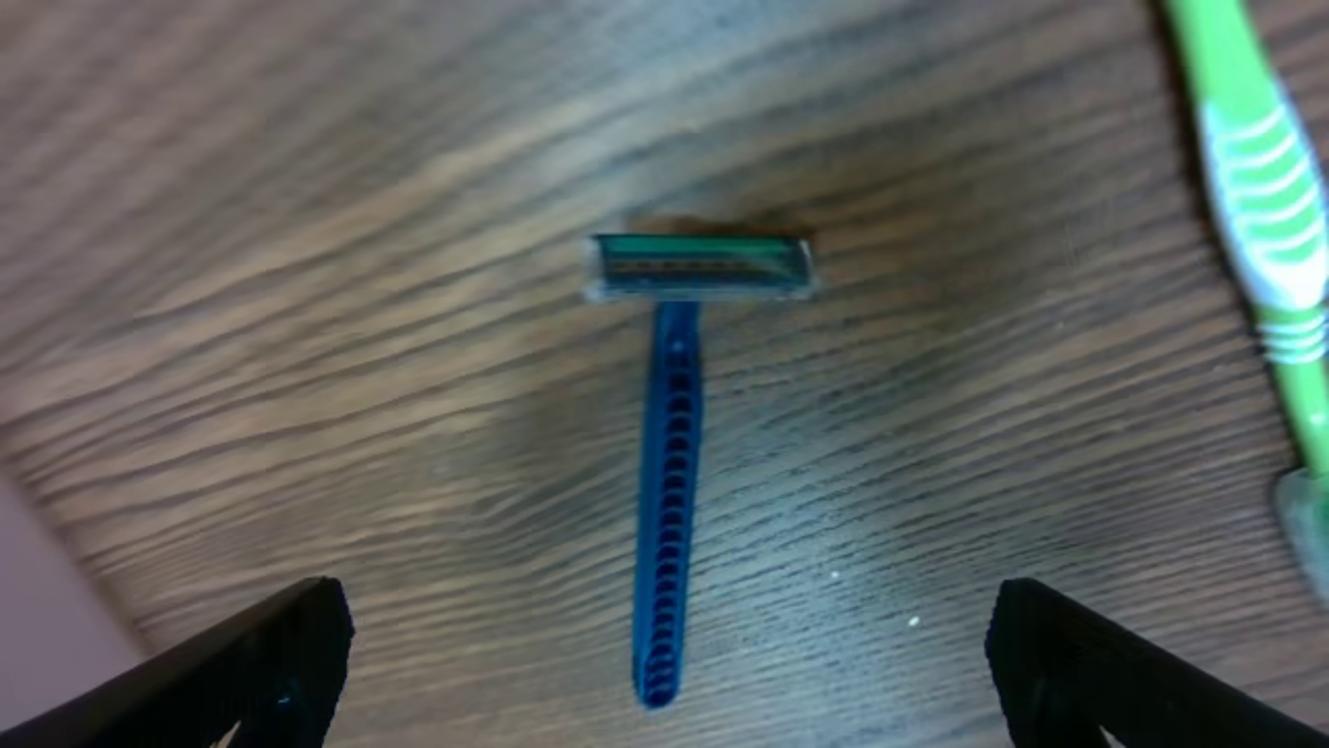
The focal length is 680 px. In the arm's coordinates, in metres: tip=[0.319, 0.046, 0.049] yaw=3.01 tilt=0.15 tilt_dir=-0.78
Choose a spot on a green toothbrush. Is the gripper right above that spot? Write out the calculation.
Green toothbrush: at (1261, 169)
Spot straight below the gripper: (689, 448)
Error right in the image ≈ 0.090 m
Error up in the image ≈ 0.060 m
Image right, in the arm's axes = (cos(yaw), sin(yaw)) = (cos(3.01), sin(3.01)) = (-0.991, 0.131)
Image up, in the arm's axes = (-sin(yaw), cos(yaw)) = (-0.131, -0.991)
Move = error right * image right + error up * image up = 0.090 * (-0.991, 0.131) + 0.060 * (-0.131, -0.991) = (-0.097, -0.048) m
Target = tip + move = (0.319, 0.046) + (-0.097, -0.048) = (0.222, -0.002) m
Length of the move = sqrt((-0.097)^2 + (-0.048)^2) = 0.108 m
Lined up (within 0.02 m)? 0.108 >= 0.02, so no
